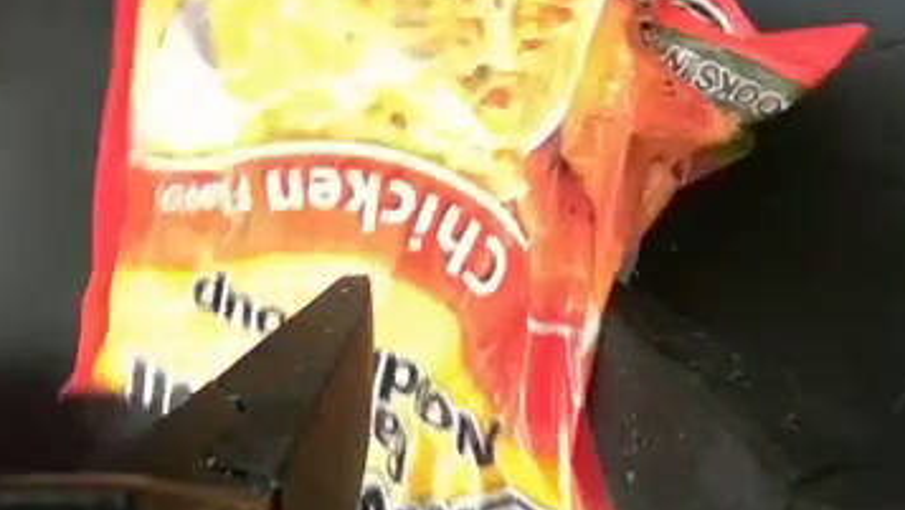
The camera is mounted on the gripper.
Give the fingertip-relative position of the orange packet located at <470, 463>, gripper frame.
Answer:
1 mm to the left, then 18 mm down, then 9 mm back.
